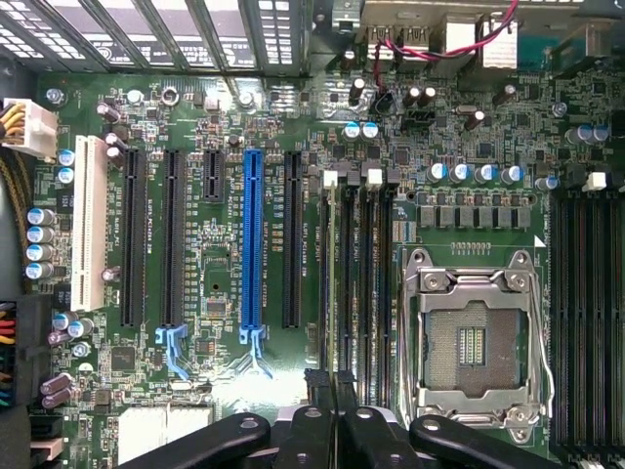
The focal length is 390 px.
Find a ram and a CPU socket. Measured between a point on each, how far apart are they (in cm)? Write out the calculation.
Ram: at (327, 284), depth ≈ 20.1 cm
CPU socket: at (473, 341), depth ≈ 20.3 cm
Difference in the image plane ≈ 8.3 cm
Depth difference = 20.3 - 20.1 = 0.2 cm
Straight-line distance = √(difference in the image plane² + depth difference²) = √(8.3² + 0.2²) = 8.3 cm
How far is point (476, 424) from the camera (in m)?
0.200
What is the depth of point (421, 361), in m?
0.201
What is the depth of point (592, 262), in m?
0.206
